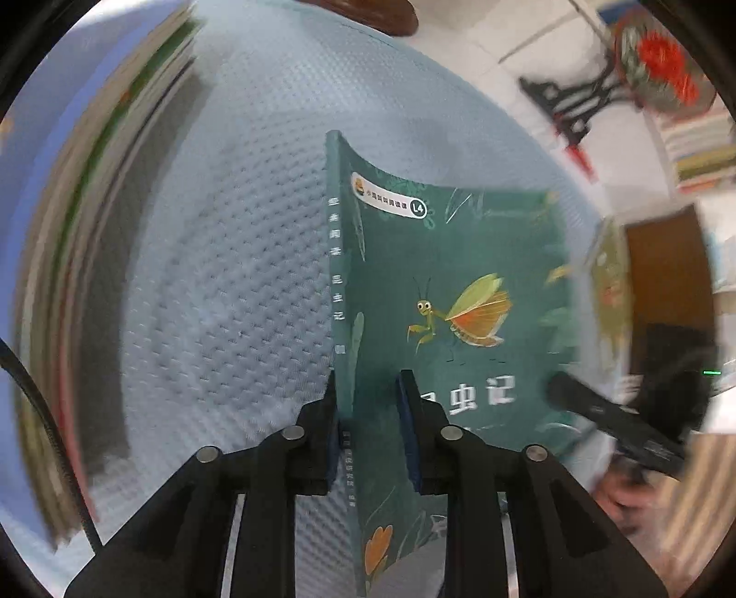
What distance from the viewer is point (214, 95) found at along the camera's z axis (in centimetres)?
9.4

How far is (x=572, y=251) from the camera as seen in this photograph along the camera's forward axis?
0.735ft

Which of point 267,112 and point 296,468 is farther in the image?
point 267,112

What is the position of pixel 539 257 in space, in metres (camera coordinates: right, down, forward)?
(0.132, -0.037, 0.183)

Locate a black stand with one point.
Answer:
(580,98)

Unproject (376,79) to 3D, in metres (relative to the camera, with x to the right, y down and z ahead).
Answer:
(0.008, -0.150, 0.143)

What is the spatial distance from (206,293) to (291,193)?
5.7cm

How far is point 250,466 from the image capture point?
0.063 metres

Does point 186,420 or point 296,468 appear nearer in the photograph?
point 296,468

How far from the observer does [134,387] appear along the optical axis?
0.083 meters

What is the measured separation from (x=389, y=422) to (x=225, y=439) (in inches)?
2.84

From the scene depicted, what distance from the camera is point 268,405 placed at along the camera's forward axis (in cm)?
10.5

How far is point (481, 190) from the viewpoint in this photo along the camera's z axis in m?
0.171

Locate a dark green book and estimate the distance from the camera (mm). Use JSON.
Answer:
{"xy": [460, 285], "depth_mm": 155}

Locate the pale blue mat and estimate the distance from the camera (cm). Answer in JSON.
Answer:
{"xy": [230, 276], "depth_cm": 10.4}

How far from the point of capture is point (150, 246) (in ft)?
0.292

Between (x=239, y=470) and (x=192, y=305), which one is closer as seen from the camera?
(x=239, y=470)

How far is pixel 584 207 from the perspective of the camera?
260 millimetres

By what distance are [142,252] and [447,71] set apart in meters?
0.261

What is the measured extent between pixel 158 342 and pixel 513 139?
30.0cm
